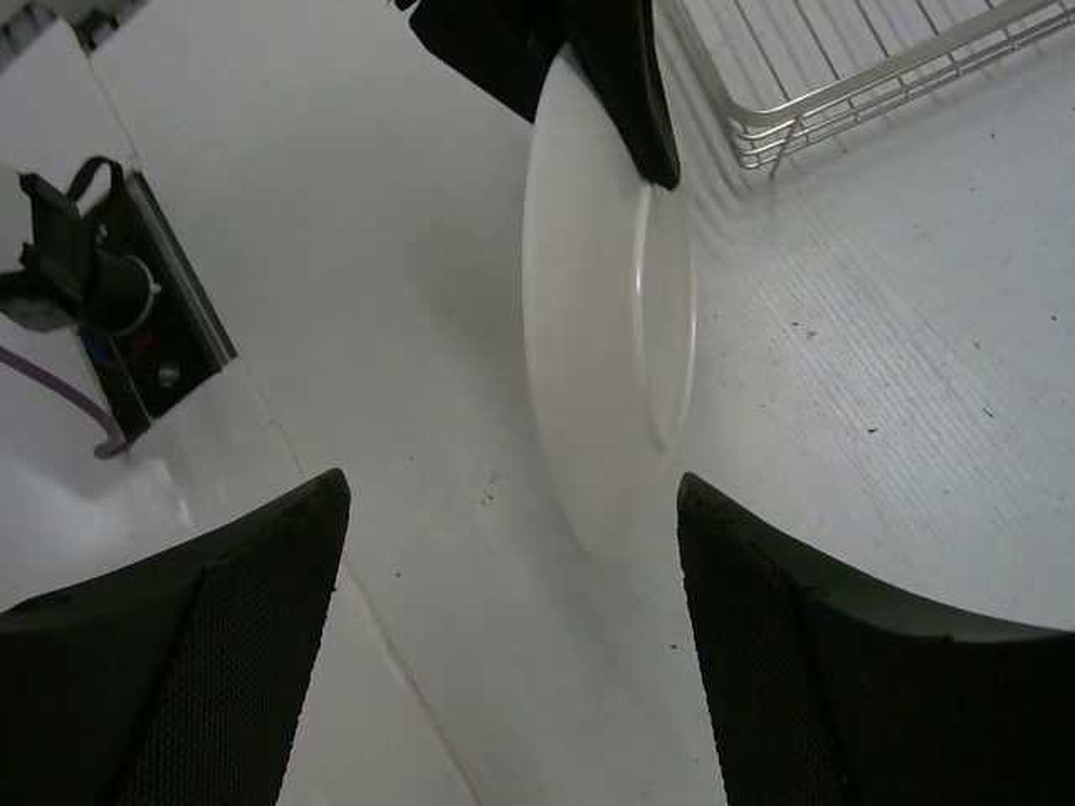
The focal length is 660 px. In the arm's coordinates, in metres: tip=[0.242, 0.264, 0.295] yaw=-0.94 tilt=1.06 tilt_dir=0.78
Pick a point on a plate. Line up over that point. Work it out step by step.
Plate: at (610, 286)
Where the gripper would land: (643, 506)
Error right in the image ≈ 0.019 m (measured in the arm's xy plane; from this camera angle, the point appears left of the landing spot)
Error up in the image ≈ 0.054 m
Image right, in the arm's axes = (cos(yaw), sin(yaw)) = (cos(-0.94), sin(-0.94)) = (0.590, -0.808)
Image up, in the arm's axes = (-sin(yaw), cos(yaw)) = (0.808, 0.590)
Move = error right × image right + error up × image up = 0.019 × (0.590, -0.808) + 0.054 × (0.808, 0.590) = (0.055, 0.017) m
Goal = tip + move = (0.242, 0.264) + (0.055, 0.017) = (0.297, 0.281) m
Length of the move = √(0.055² + 0.017²) = 0.058 m
Lined up already (within 0.02 m)? 0.058 ≥ 0.02, so no
